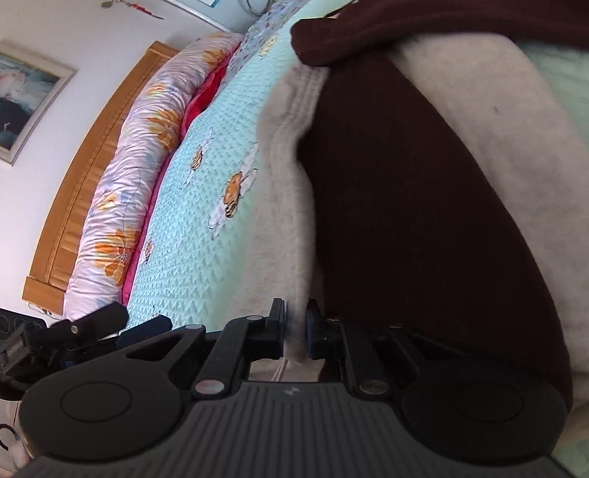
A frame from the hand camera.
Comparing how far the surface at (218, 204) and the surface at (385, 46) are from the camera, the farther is the surface at (218, 204).
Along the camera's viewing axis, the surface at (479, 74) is 0.119 meters out.
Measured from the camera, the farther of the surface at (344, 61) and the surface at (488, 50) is the surface at (344, 61).
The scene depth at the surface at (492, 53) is 0.111 meters.
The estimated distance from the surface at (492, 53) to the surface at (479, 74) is 0.022 meters.
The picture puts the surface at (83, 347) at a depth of 0.184 meters.
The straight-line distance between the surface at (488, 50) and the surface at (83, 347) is 0.387 meters.
